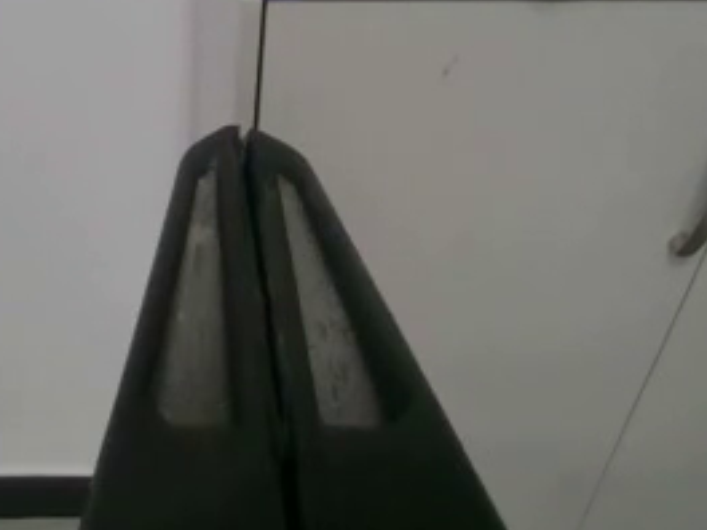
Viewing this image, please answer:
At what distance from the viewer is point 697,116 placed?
0.375 meters

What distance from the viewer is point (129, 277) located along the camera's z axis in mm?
650

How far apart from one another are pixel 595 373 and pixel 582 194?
0.372 ft

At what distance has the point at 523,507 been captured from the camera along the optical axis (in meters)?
0.528

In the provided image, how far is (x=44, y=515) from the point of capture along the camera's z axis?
801 mm

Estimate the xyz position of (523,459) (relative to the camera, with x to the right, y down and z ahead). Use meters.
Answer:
(0.084, 0.101, 0.497)

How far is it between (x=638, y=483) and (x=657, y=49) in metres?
0.272

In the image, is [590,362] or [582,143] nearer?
[582,143]

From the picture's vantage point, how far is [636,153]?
0.380m

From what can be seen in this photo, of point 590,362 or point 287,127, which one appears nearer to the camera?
point 287,127

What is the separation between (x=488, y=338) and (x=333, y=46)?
0.174 metres

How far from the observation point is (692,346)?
0.466 m

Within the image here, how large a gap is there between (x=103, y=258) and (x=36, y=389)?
0.153 meters

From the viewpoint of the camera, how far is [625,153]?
37.9cm

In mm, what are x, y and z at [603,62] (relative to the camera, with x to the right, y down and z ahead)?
(90, -76, 348)

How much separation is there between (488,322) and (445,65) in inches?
5.40

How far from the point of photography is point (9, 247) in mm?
615

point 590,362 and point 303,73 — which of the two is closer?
point 303,73

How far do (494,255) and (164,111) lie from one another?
0.274 metres

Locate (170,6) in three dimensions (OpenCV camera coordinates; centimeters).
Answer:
(-11.6, -16.2, 53.0)

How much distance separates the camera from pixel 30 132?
562mm
